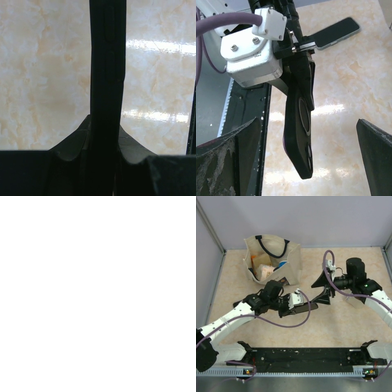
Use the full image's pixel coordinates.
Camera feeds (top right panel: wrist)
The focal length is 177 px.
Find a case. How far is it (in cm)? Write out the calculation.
Position in the image: (299, 122)
Opposite edges: (295, 86), (298, 174)
Size in the image = sqrt((298 - 295)**2 + (174 - 86)**2) = 88 px
Actual size ~ 10.7 cm
Depth = focal length * actual size / size in the image = 177 * 10.7 / 88 = 21.5 cm
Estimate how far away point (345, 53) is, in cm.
52.0
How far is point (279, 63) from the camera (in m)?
0.150
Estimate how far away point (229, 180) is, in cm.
9.4
